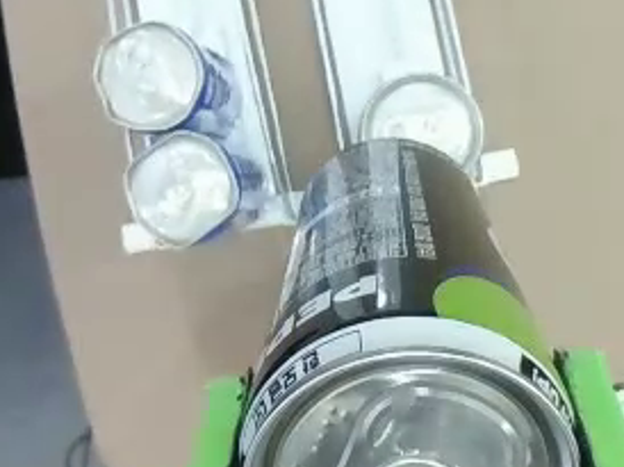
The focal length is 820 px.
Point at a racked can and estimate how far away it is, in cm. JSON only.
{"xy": [187, 187], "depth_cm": 36.4}
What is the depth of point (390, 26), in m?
0.504
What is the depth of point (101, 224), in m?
0.502
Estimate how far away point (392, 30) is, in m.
0.504
